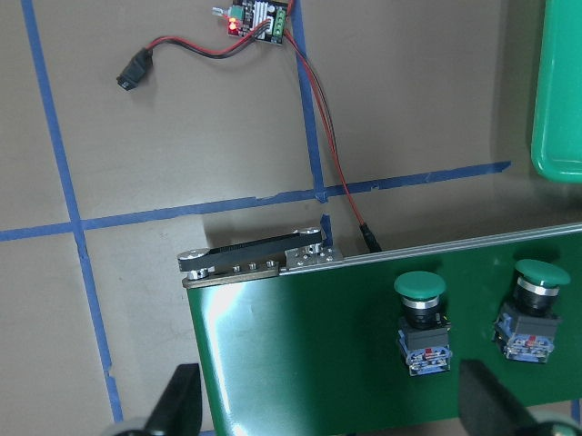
Operator: point x=396, y=312 vs point x=375, y=142, which is further away
Robot: point x=375, y=142
Operator: Which has the larger distance to the camera, point x=410, y=301 or point x=118, y=177?
Robot: point x=118, y=177
Operator: For this image, determine the depth of point x=531, y=398.
Robot: 358 mm
Operator: Report the point-to-point distance between point x=531, y=398 and point x=410, y=301.
Robot: 148 mm
